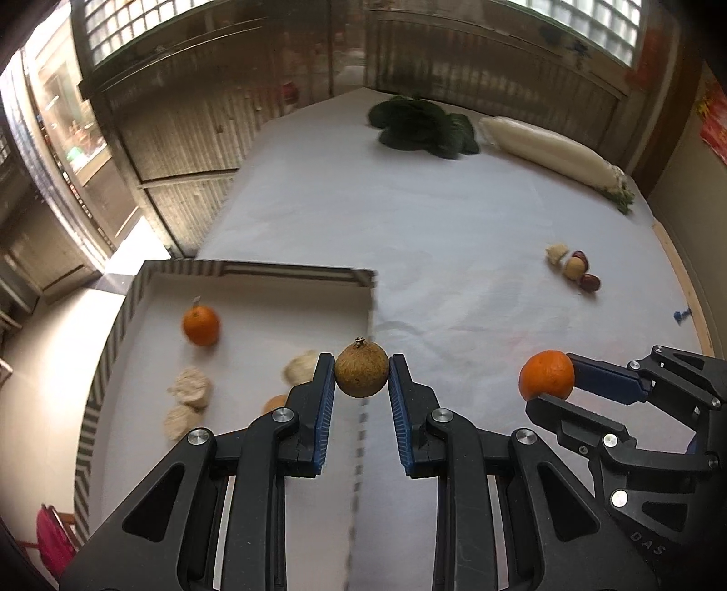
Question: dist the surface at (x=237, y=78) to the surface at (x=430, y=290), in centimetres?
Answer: 65.2 centimetres

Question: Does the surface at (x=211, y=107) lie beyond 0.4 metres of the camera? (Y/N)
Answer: Y

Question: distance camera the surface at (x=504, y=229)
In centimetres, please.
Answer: 28.1 centimetres

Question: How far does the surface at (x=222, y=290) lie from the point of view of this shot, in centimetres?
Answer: 22.5 centimetres

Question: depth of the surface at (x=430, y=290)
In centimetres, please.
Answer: 23.7 centimetres

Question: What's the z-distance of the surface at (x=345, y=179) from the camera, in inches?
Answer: 12.7 inches

